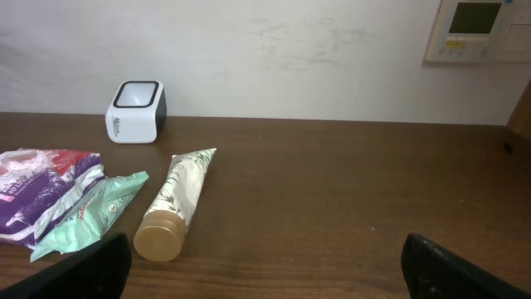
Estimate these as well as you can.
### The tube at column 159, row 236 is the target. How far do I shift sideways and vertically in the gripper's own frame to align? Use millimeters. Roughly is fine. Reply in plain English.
The in-plane displacement from the gripper axis to the tube at column 159, row 236 amounts to 105mm to the left and 121mm down.

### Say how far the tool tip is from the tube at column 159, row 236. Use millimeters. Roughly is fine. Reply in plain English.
From the fingertips, the distance to the tube comes to 210mm.

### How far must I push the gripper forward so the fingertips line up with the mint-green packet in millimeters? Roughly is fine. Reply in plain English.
The gripper's remaining advance to be level with the mint-green packet is 147mm.

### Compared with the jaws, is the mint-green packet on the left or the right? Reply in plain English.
Compared with the jaws, the mint-green packet is off to the left.

